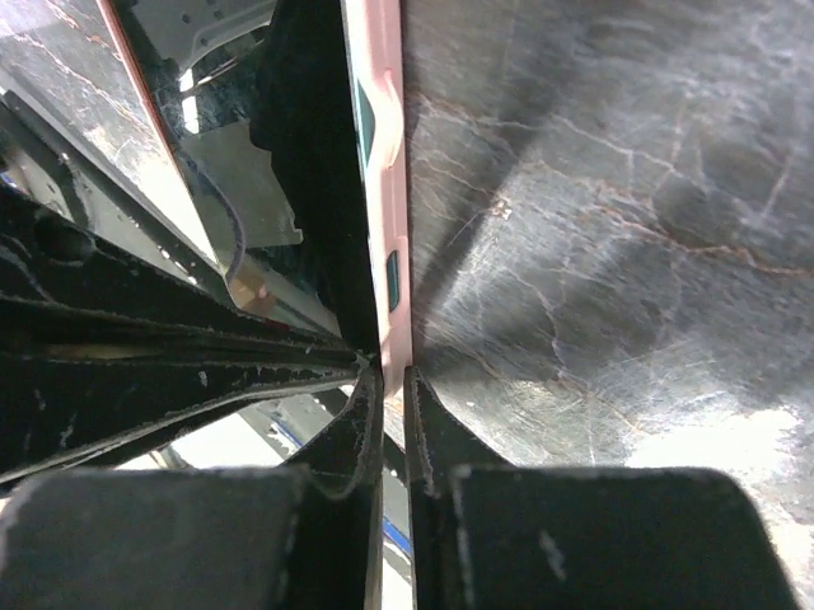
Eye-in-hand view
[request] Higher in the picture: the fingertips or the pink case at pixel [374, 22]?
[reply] the pink case at pixel [374, 22]
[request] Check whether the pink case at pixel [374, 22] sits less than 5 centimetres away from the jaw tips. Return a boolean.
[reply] false
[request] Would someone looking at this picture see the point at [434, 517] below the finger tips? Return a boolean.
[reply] true
